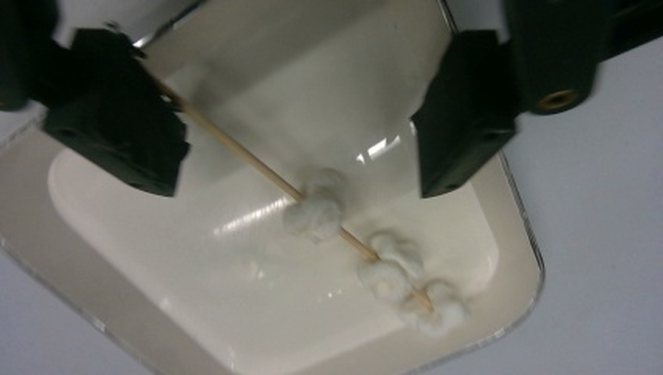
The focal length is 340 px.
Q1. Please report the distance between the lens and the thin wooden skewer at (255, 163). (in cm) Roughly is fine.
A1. 11 centimeters

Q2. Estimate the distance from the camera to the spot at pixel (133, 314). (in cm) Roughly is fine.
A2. 13 centimeters

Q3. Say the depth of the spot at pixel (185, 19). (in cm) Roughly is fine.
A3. 8 centimeters

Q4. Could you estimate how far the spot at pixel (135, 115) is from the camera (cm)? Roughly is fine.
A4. 7 centimeters

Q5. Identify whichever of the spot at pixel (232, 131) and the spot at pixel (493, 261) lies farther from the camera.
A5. the spot at pixel (493, 261)

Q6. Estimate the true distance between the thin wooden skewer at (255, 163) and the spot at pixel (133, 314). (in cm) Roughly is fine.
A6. 8 centimeters

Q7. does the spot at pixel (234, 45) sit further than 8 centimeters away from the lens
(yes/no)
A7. yes

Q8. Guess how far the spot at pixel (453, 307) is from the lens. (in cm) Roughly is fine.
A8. 14 centimeters

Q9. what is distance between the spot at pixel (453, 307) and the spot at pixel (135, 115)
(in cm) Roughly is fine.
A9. 13 centimeters

